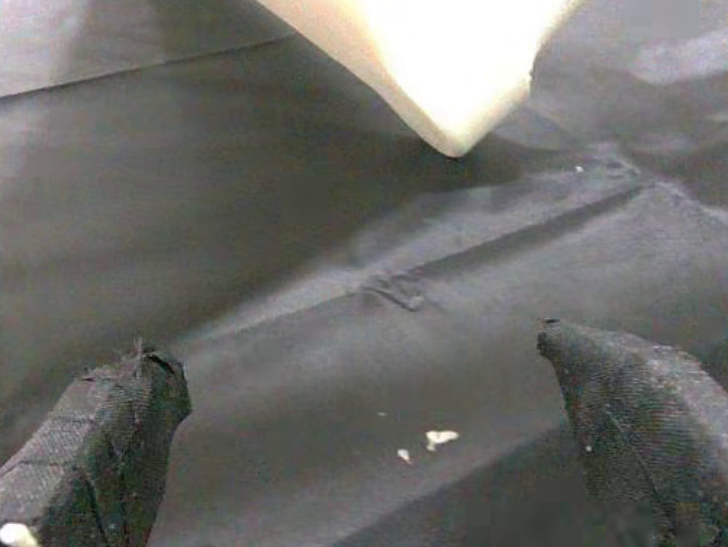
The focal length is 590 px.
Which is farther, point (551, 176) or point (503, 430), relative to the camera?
point (551, 176)

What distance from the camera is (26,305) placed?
0.207 meters

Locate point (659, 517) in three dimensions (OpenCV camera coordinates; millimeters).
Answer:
(38, 31, 76)

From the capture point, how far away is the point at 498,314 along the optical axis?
0.211 metres

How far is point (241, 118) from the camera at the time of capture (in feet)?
0.947

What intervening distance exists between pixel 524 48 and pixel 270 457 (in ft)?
0.561

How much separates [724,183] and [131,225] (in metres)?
0.250

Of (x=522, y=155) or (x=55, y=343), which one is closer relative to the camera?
(x=55, y=343)

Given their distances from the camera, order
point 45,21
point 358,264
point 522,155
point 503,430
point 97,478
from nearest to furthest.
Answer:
point 97,478 < point 503,430 < point 358,264 < point 522,155 < point 45,21

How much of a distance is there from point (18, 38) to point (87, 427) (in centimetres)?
35.6

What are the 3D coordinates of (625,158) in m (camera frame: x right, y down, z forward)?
(0.115, -0.050, 0.265)

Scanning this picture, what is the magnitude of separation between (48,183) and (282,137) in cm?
10.8

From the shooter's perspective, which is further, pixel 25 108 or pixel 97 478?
pixel 25 108

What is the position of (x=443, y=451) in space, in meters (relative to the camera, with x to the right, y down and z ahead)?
(0.023, 0.053, 0.174)

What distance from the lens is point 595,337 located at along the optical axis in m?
0.098

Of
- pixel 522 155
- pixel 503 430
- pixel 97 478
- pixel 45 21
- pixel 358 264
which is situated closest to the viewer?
pixel 97 478

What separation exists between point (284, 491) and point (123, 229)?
13.3 centimetres

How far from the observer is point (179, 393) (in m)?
0.102

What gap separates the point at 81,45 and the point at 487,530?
33.3 cm

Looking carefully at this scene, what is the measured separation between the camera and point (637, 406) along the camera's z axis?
0.266 ft

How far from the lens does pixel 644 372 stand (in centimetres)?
8.2

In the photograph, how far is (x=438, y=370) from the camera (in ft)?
0.634

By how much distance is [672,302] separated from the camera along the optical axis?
21.8 cm
